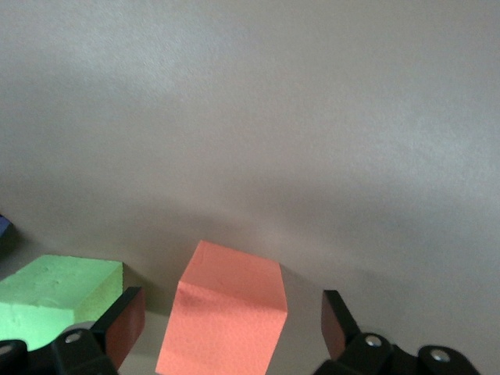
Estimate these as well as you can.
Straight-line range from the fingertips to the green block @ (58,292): 4.2 inches.
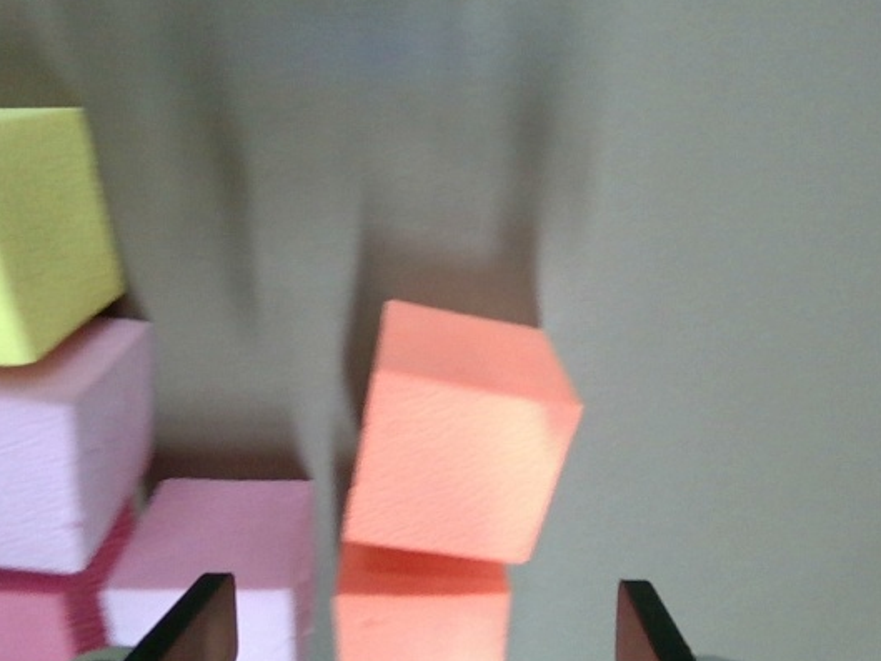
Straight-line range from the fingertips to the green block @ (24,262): 5.5 inches.
